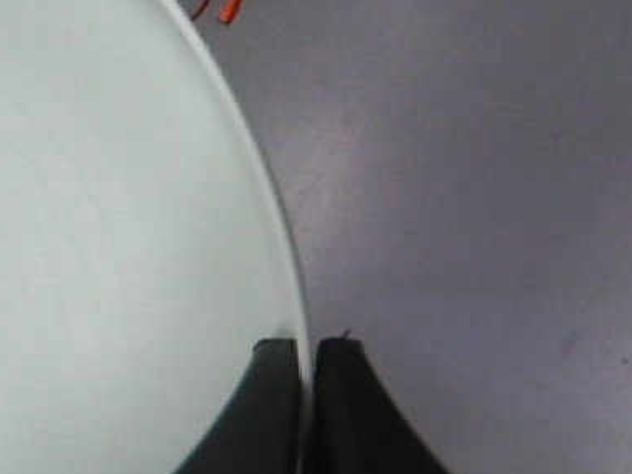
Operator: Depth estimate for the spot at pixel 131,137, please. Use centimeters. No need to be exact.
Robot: 13
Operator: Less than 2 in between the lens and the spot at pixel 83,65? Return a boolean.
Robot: False
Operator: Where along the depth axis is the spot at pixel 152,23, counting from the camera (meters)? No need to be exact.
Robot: 0.13
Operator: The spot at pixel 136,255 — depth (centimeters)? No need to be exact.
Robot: 13
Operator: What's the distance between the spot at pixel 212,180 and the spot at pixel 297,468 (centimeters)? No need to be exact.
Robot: 5
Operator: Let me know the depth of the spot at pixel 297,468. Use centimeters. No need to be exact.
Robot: 10
